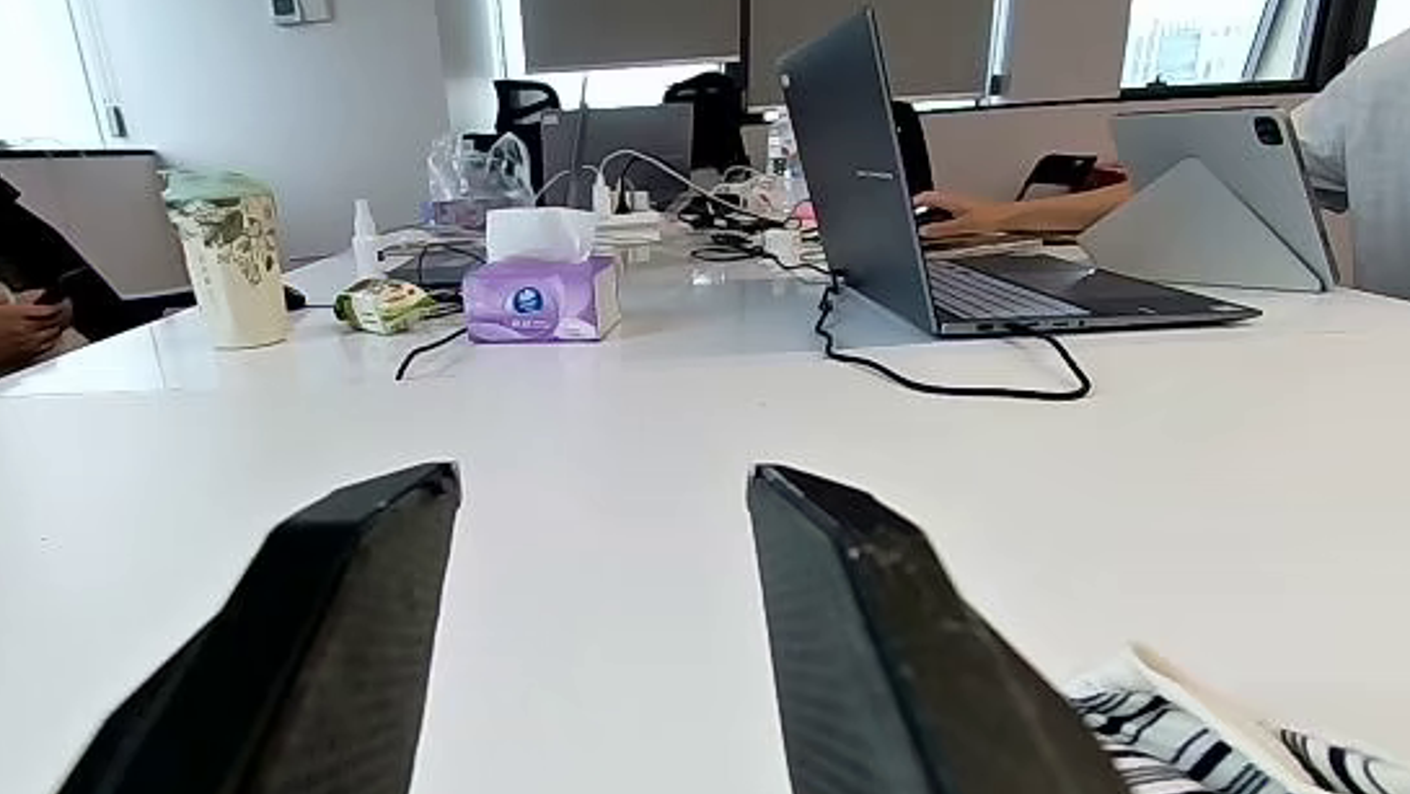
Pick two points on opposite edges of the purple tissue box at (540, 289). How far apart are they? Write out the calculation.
Physical size ≈ 6.5 cm
Opposite edges: (539, 262), (543, 340)
Size in pixels = √((543 − 539)² + (340 − 262)²) = 78 px
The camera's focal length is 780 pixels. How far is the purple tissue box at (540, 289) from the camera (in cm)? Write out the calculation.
Distance from the camera = focal length × physical size ÷ size in pixels = 780 × 6.5 ÷ 78 = 65.0 cm
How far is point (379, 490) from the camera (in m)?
0.085
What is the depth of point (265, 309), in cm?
70.6
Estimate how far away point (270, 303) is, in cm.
71.0
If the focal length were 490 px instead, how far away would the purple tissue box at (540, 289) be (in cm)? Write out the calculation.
Distance from the camera = focal length × physical size ÷ size in pixels = 490 × 6.5 ÷ 78 = 40.8 cm
